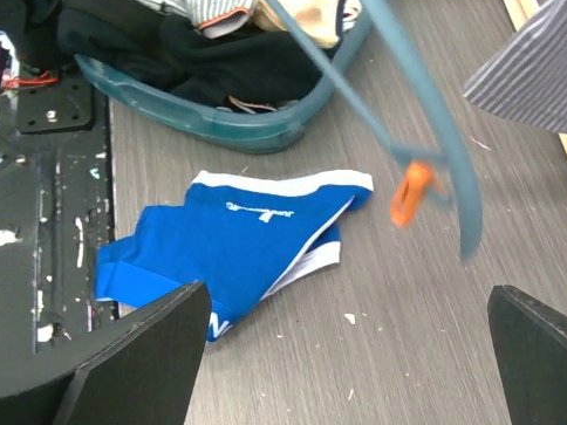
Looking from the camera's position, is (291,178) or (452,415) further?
(291,178)

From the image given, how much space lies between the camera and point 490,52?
1.941 ft

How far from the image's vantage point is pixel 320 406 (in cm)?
40.2

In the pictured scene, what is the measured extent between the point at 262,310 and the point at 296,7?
0.277 meters

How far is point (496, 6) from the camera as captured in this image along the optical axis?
2.065ft

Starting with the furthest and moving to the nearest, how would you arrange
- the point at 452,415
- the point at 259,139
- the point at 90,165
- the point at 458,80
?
the point at 458,80 → the point at 90,165 → the point at 259,139 → the point at 452,415

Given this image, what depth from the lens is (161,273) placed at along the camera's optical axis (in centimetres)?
41.0

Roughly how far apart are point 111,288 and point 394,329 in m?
0.233

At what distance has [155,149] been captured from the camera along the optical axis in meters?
0.530

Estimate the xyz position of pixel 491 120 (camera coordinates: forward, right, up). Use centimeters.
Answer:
(54.0, 23.1, 10.3)

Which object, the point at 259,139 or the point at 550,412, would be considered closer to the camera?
the point at 550,412

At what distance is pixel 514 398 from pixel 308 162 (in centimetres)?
41.4

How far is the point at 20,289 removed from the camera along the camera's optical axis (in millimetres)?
458

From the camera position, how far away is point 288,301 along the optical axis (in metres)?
0.448

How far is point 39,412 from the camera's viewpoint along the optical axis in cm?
7.6

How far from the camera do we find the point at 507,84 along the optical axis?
1.081 ft

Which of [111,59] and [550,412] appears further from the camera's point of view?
[111,59]

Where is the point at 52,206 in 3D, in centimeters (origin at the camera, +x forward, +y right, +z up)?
(50.0, -21.0, 0.5)

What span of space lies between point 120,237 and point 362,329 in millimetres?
234

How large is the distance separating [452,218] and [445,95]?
0.159 m

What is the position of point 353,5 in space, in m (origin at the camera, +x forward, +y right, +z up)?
(0.532, 0.074, 0.216)

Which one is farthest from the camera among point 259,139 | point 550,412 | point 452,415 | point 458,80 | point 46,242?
point 458,80

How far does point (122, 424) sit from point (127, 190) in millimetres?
427
